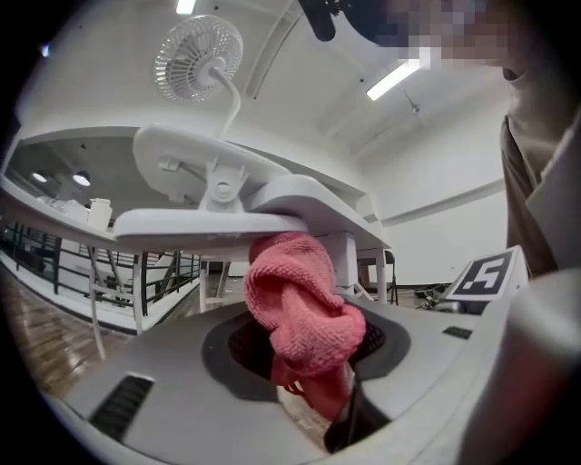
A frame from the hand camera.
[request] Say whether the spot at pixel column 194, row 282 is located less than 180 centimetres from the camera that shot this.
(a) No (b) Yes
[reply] a
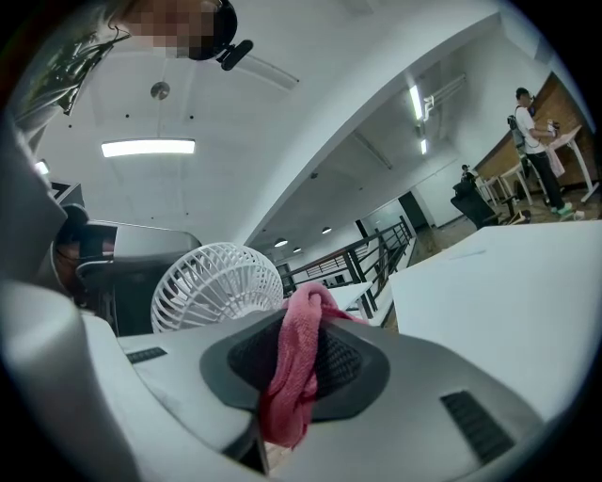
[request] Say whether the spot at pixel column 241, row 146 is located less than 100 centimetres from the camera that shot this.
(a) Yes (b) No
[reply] b
